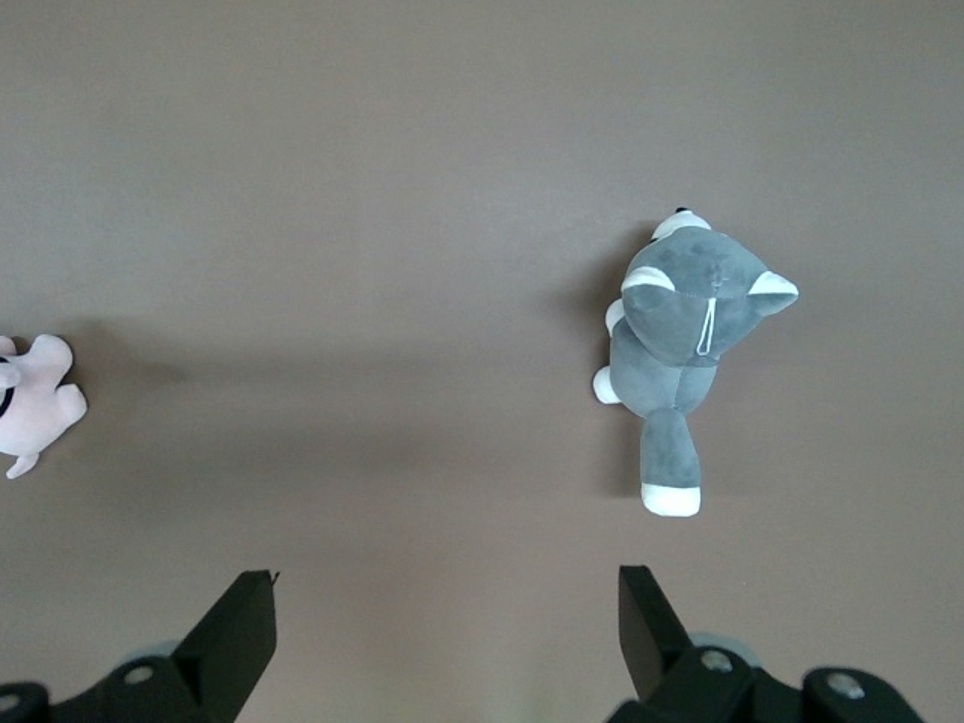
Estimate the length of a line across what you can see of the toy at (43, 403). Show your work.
Real span ≈ 11.7 cm
Opposite edges: (43, 335), (43, 449)
Apparent span = 449 − 335 = 114 px
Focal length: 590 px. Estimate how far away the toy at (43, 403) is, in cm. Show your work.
Distance from the camera = focal length × real span / apparent span = 590 × 11.7 / 114 = 60.6 cm
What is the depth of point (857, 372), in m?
0.616
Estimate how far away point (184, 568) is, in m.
0.647
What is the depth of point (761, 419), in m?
0.623
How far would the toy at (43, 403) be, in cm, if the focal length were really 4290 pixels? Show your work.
Distance from the camera = focal length × real span / apparent span = 4290 × 11.7 / 114 = 440.3 cm
